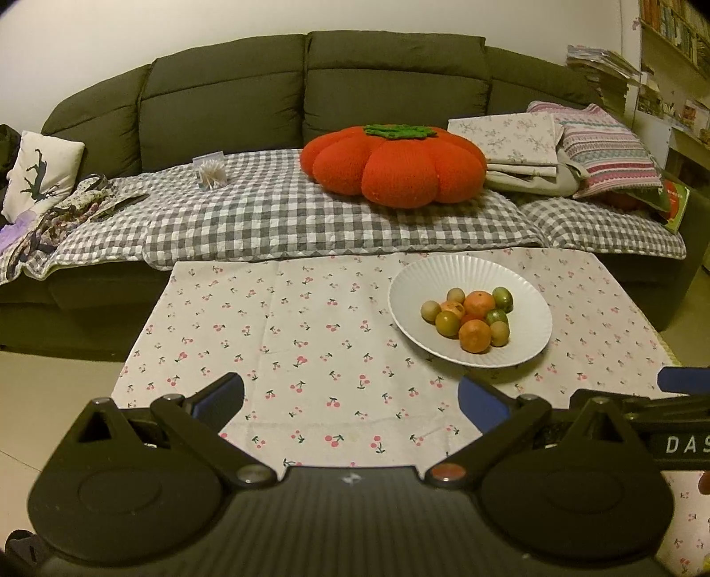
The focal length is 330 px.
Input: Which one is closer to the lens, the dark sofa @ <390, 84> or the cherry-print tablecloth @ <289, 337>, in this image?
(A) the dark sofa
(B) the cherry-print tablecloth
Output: B
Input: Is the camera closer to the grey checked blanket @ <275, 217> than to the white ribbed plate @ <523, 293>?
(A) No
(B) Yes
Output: A
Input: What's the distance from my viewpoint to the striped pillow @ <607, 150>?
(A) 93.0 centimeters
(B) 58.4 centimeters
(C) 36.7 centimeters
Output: B
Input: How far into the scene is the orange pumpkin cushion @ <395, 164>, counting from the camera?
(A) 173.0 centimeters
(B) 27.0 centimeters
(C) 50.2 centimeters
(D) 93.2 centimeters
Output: C
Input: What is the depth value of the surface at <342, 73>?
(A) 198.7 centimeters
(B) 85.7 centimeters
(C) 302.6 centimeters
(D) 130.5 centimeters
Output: B
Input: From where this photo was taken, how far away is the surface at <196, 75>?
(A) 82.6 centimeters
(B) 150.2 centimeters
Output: A
